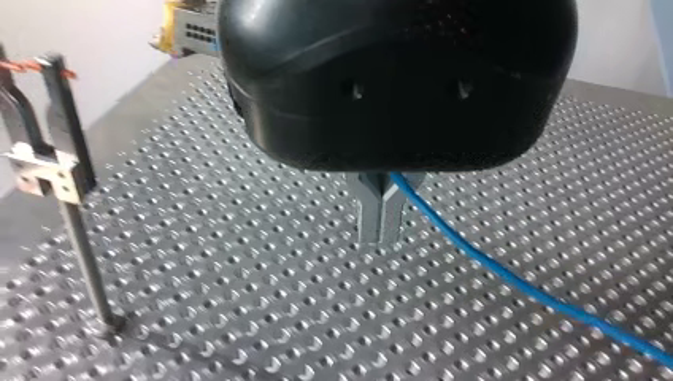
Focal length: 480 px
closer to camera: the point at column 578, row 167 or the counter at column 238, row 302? counter at column 238, row 302
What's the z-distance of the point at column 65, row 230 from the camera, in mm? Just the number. 344
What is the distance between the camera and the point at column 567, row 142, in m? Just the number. 0.529
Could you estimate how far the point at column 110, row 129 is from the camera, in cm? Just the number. 44.8
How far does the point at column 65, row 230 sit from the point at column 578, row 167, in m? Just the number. 0.465
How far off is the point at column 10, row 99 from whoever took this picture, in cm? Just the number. 19.4
